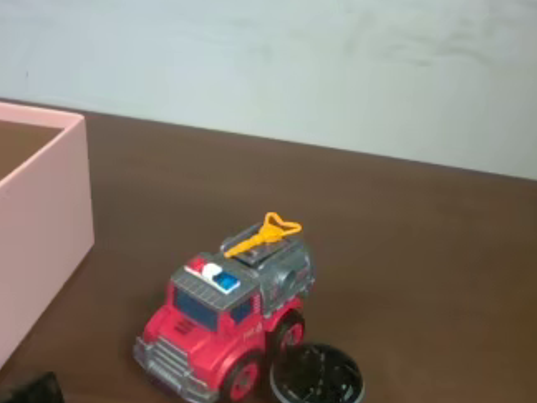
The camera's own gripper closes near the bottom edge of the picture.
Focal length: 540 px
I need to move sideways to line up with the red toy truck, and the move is 5.0 cm to the left.
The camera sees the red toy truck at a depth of 27.0 cm.
